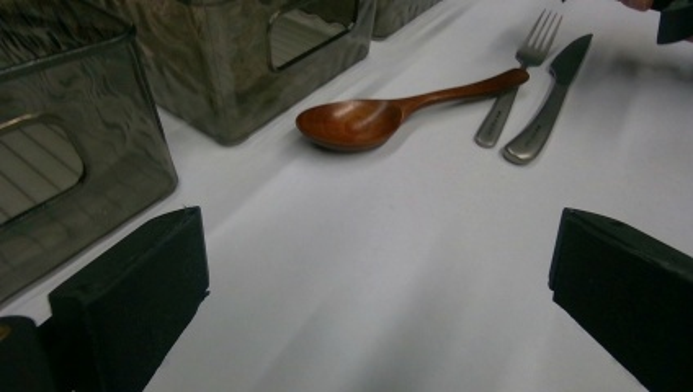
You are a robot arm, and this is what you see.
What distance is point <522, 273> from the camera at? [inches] 6.4 inches
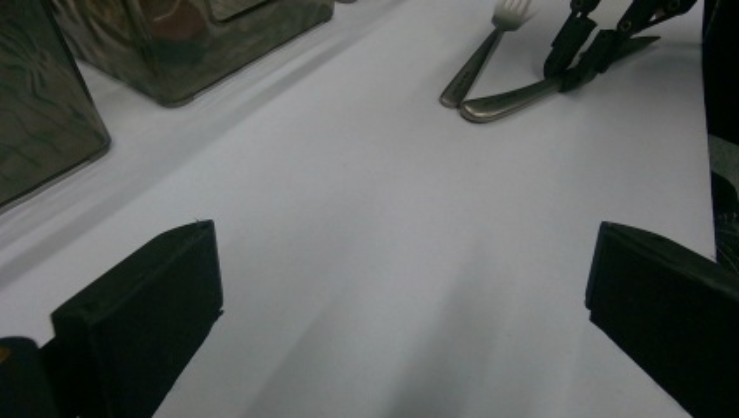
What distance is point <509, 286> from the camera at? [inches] 6.1 inches
